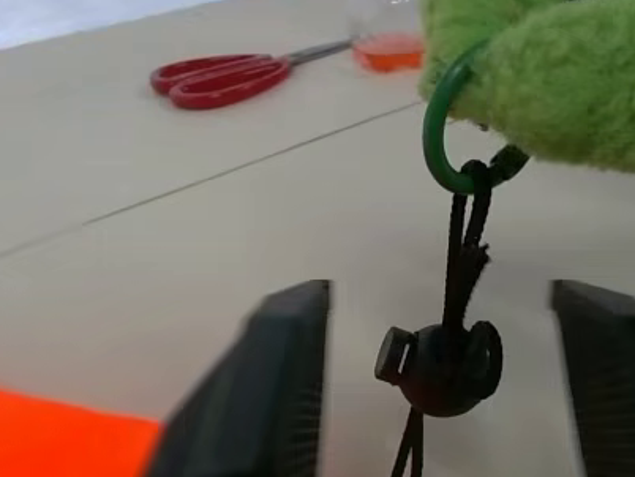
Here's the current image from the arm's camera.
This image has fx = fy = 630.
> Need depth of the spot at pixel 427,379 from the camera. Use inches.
4.2
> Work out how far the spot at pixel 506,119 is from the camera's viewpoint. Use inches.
3.2
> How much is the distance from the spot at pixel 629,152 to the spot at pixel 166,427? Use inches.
2.6
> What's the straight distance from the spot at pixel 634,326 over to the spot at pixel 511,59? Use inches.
1.5
